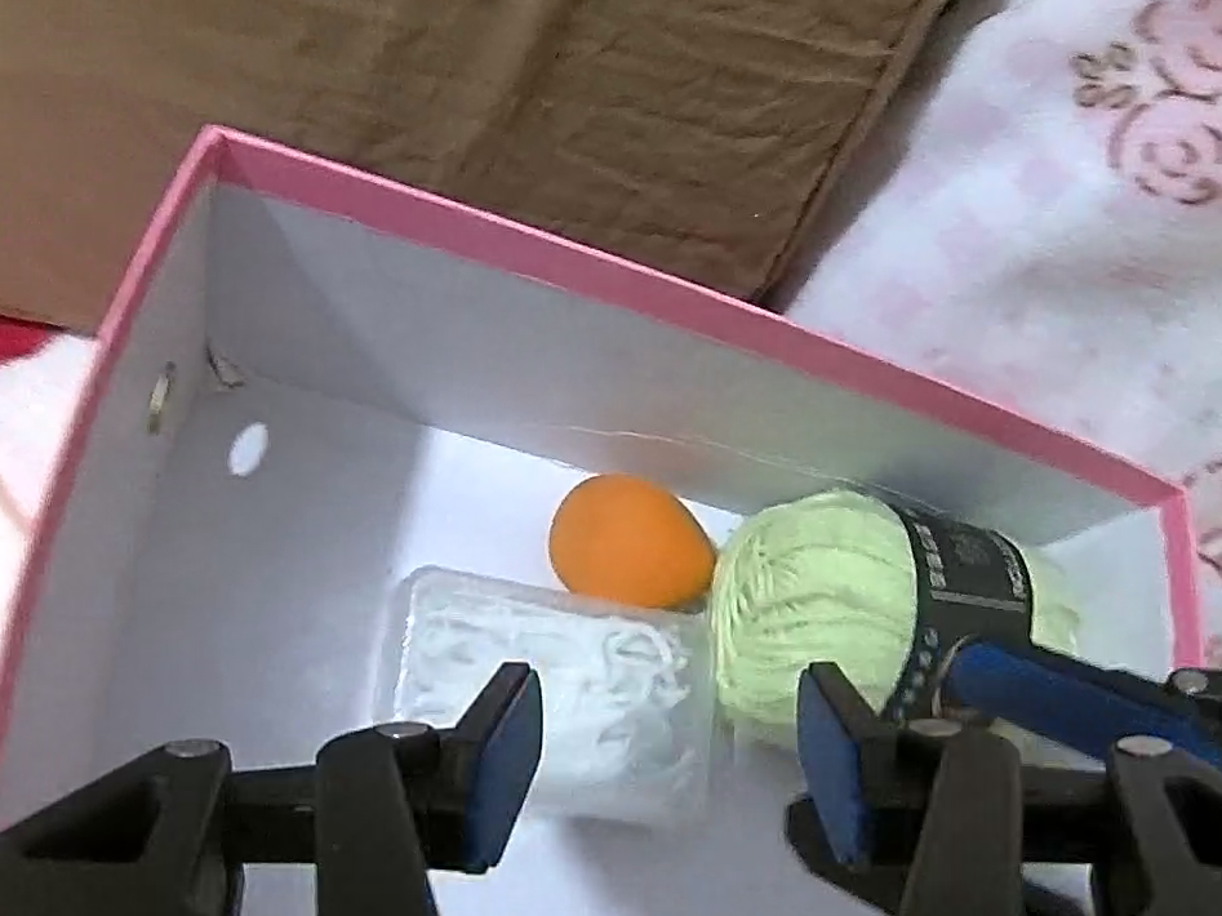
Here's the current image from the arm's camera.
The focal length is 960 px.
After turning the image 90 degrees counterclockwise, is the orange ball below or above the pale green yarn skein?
below

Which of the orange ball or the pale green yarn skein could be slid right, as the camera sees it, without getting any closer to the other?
the pale green yarn skein

